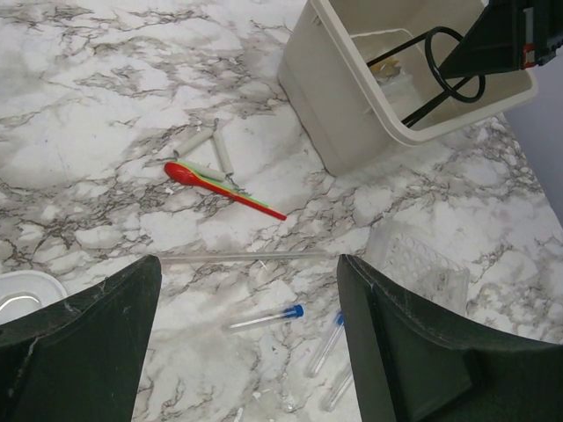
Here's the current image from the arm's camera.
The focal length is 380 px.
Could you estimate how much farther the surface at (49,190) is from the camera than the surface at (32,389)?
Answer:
11.2 inches
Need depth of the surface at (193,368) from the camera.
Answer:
13.7 inches
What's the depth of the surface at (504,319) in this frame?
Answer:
21.3 inches
